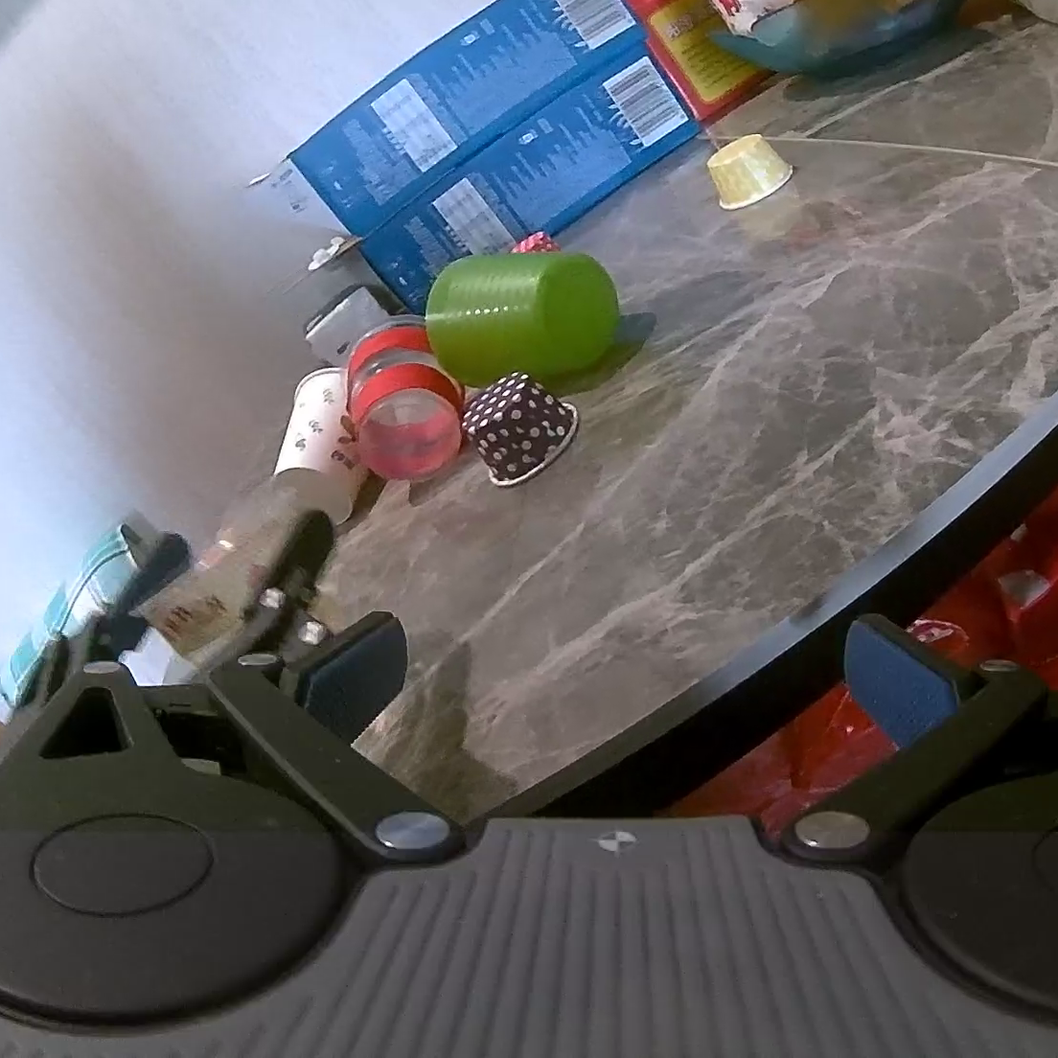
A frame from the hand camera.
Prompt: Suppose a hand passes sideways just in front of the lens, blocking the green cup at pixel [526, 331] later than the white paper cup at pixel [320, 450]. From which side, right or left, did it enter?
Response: left

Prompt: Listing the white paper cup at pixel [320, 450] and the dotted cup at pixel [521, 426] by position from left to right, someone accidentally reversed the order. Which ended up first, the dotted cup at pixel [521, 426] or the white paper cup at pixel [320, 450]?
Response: the dotted cup

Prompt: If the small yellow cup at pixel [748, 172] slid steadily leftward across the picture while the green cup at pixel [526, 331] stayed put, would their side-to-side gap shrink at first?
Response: yes

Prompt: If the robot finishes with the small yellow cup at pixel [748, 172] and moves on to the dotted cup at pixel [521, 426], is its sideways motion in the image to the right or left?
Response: left

